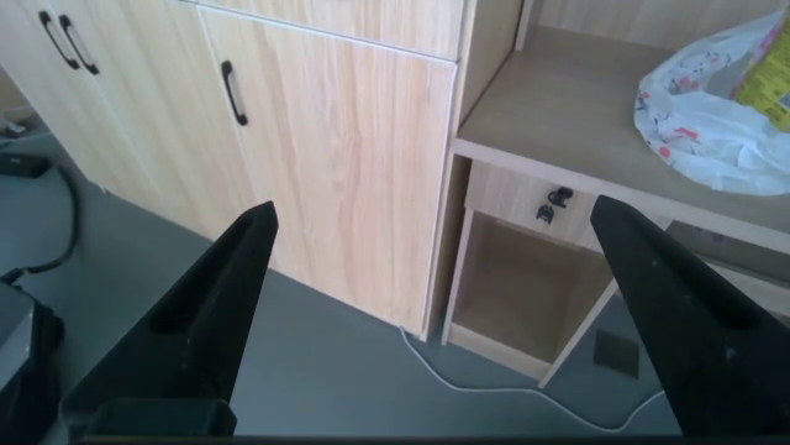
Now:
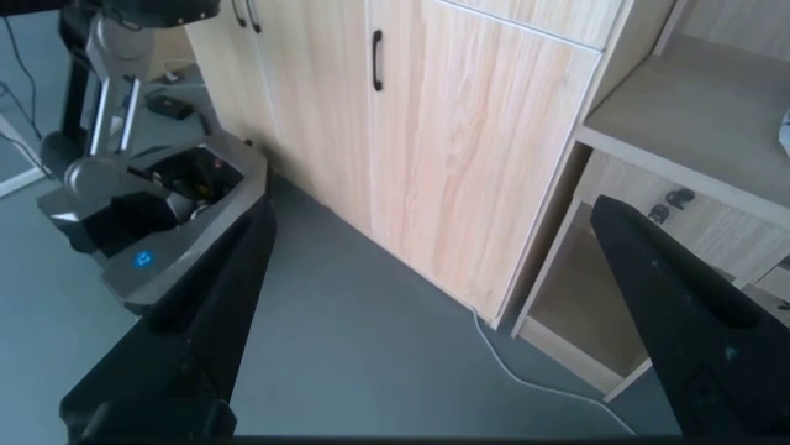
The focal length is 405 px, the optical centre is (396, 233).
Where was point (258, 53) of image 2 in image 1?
[103, 96]
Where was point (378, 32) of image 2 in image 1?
[226, 63]
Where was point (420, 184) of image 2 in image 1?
[314, 215]
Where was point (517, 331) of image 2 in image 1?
[447, 339]
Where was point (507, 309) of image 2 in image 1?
[431, 320]
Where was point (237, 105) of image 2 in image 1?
[98, 155]
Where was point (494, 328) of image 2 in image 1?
[423, 340]
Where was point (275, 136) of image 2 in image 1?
[150, 183]
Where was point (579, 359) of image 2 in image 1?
[508, 354]
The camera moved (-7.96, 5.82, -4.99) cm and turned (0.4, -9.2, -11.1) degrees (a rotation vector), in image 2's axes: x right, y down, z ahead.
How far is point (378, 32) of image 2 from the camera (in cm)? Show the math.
Same point in image 1: (226, 63)
Lens distortion: small
Corrected for the turn = (226, 63) rotated by (-0.4, 9.2, 11.1) degrees = (331, 52)
Shift in x = 331 - 378 = -47 px
Pixels from centre = 331 - 396 = -65 px
Depth = (focal length · move right - pixels from centre · move ahead) / shift = (405 · (-7.96) - (-65) · (-4.99)) / (-47) = (-3223.8 - 324.35) / (-47) = -3548.15 / (-47) = 75.5 cm
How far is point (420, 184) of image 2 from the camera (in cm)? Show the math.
Same point in image 1: (314, 215)
Lens distortion: small
Corrected for the turn = (314, 215) rotated by (-0.4, 9.2, 11.1) degrees = (384, 209)
Shift in x = 384 - 420 = -36 px
Pixels from centre = 384 - 396 = -12 px
Depth = (focal length · move right - pixels from centre · move ahead) / shift = (405 · (-7.96) - (-12) · (-4.99)) / (-36) = (-3223.8 - 59.88) / (-36) = -3283.68 / (-36) = 91.2 cm
